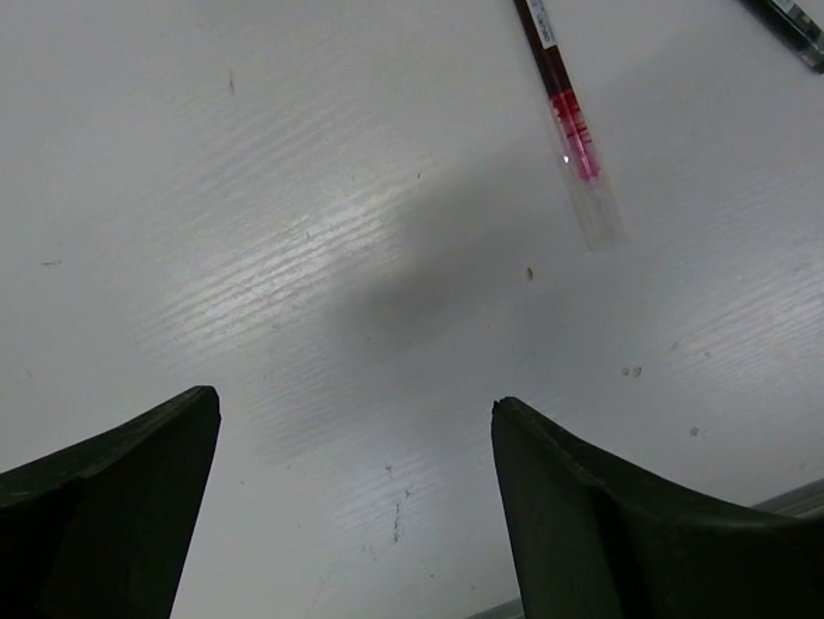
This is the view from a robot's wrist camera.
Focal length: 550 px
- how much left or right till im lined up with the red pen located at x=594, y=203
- Right: 9.7 centimetres
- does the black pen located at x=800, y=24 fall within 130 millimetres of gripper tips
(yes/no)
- No
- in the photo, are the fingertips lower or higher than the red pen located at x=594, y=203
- Lower
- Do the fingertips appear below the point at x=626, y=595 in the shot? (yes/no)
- No
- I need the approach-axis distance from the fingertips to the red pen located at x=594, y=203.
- About 10.9 centimetres
